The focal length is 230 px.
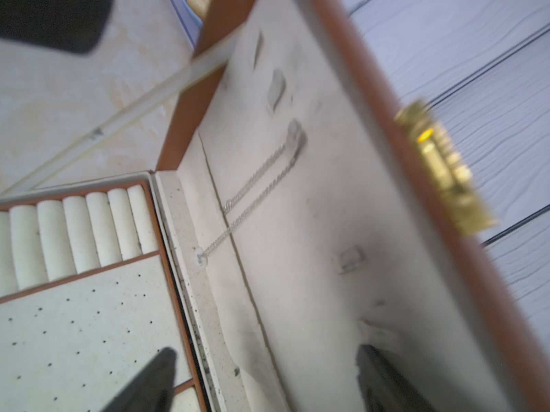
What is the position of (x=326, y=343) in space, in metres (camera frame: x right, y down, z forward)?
(0.022, 0.057, 0.100)

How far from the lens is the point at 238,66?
0.118 metres

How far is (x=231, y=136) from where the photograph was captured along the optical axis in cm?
13.2

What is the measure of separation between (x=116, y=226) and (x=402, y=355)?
186 mm

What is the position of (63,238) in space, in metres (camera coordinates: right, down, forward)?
(-0.146, 0.021, 0.152)

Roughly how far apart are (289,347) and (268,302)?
0.078 feet

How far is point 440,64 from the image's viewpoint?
13.63 inches

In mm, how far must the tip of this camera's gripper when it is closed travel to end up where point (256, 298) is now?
46

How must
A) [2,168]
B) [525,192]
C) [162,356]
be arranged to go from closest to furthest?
[162,356], [2,168], [525,192]

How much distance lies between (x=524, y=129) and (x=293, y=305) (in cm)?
37.2

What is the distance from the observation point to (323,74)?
0.270ft

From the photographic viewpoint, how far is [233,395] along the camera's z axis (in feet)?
0.519

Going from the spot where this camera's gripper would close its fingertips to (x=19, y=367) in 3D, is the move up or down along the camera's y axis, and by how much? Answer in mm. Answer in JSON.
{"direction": "down", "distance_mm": 31}

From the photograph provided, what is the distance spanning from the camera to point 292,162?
100mm

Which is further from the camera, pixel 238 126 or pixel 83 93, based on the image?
pixel 83 93

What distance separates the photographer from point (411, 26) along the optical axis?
358mm

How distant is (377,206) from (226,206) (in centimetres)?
9.7

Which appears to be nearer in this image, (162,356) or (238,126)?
(162,356)

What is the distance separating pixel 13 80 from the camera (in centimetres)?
23.3

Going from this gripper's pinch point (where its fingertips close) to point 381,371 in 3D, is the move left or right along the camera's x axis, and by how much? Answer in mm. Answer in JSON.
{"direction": "right", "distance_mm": 38}

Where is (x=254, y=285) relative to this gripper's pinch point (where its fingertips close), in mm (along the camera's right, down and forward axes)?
(-9, -10, 45)

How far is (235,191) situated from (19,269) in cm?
14.4

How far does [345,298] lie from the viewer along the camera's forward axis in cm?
9.1

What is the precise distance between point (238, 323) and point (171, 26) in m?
0.385

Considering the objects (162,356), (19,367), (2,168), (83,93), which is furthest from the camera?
(83,93)

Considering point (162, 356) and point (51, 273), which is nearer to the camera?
point (162, 356)

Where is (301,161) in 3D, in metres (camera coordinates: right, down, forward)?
(0.011, -0.017, 0.097)
